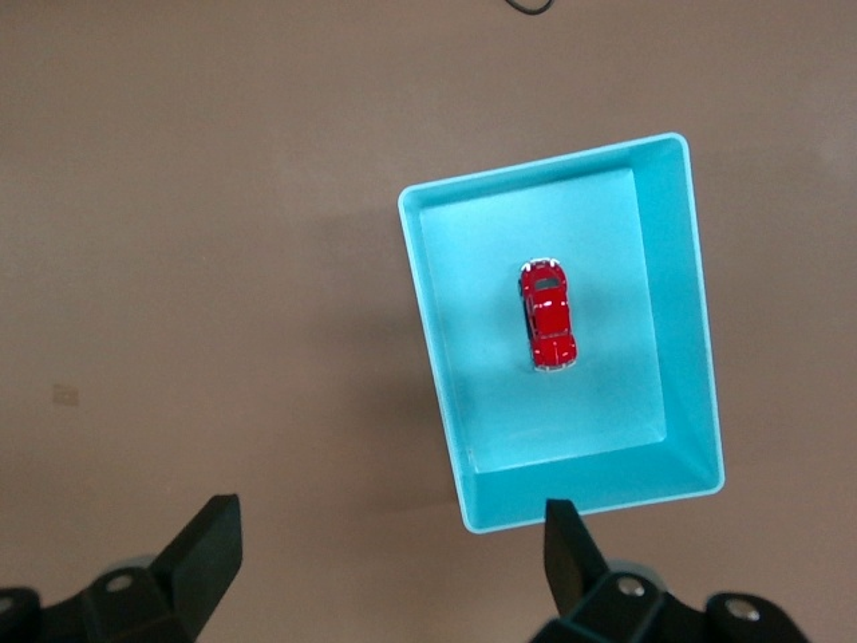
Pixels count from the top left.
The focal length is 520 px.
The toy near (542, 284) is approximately 44 millimetres in width.
